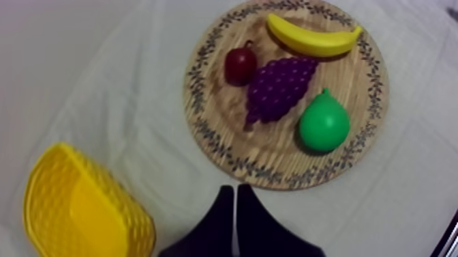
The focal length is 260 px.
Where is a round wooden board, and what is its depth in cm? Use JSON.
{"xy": [260, 155], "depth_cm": 38.7}
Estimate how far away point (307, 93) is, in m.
0.391
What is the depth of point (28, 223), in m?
0.335
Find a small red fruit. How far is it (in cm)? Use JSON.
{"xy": [240, 63], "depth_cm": 38.2}
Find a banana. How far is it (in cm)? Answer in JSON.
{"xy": [315, 44], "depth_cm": 37.2}
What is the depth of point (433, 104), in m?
0.330
